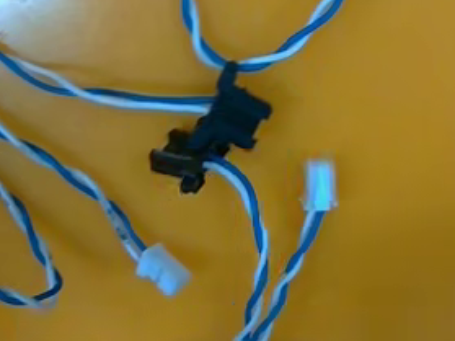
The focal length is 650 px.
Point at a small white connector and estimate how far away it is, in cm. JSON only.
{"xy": [157, 265], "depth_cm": 11.4}
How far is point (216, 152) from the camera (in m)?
0.110
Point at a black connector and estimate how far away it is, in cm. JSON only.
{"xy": [232, 116], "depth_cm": 10.6}
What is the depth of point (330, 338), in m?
0.122
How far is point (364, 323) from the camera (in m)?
0.121
